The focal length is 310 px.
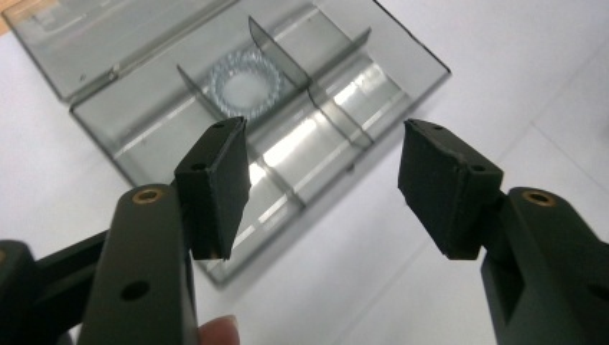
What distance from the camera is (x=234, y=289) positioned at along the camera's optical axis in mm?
189

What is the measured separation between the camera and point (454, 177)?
3.25 inches

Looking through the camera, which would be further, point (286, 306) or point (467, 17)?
point (467, 17)

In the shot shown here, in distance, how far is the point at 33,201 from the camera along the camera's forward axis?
18.8 cm

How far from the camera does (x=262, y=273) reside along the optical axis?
7.57 inches

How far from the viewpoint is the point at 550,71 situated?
0.254 m

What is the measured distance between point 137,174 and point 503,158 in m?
0.256

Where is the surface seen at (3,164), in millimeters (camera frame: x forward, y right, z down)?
(191, -186, -5)

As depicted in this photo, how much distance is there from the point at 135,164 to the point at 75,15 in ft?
0.401

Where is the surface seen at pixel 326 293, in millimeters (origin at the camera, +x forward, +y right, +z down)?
(193, 14, 75)

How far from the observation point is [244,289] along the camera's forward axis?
18.9 centimetres

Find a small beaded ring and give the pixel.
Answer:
[246, 85]

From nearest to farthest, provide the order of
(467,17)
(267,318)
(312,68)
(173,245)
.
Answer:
1. (173,245)
2. (267,318)
3. (312,68)
4. (467,17)

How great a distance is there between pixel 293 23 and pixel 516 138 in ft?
0.625

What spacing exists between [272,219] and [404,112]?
123 mm

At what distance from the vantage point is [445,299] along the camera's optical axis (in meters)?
0.201

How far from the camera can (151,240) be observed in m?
0.063

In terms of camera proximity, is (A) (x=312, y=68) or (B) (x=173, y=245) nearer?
(B) (x=173, y=245)

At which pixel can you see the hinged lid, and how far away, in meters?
(108, 35), 0.219 meters
